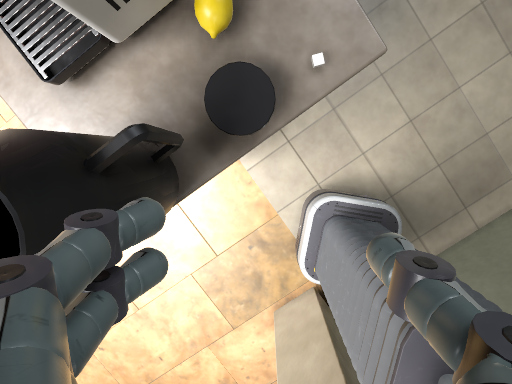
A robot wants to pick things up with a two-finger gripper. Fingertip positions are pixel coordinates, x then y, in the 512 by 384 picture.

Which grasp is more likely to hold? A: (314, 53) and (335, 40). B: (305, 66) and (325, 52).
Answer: B

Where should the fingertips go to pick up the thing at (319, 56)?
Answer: [[304, 64], [331, 57]]

